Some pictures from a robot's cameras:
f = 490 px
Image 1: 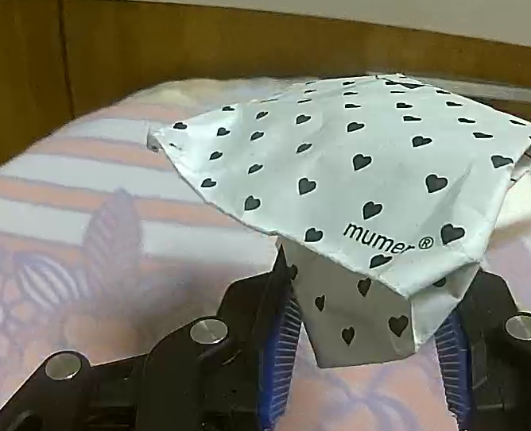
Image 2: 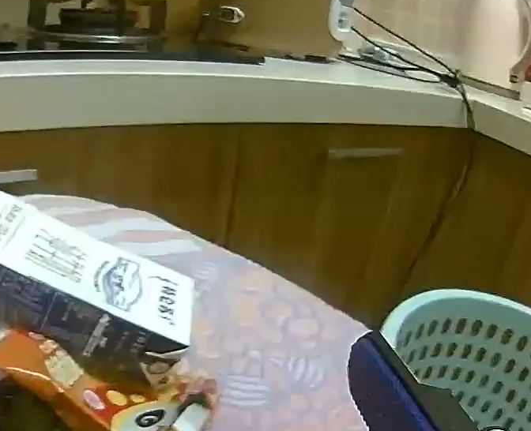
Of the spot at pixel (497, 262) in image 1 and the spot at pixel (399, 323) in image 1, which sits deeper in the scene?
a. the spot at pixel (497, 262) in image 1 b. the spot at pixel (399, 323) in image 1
a
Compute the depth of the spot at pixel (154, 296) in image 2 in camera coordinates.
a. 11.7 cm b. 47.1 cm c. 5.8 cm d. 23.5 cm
d
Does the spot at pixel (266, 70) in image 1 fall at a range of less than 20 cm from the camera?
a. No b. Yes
a
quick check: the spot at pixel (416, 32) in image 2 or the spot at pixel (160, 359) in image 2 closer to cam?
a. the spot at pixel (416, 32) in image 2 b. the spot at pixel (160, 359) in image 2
b
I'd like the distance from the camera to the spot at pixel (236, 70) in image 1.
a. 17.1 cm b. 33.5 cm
b
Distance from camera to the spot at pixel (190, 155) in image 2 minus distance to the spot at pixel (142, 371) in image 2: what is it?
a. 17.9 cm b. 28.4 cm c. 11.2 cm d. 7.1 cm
b
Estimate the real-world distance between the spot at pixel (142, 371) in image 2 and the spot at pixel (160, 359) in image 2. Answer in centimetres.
1.3 cm
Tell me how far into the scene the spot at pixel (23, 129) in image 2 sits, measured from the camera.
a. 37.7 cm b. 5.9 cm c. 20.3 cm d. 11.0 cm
a
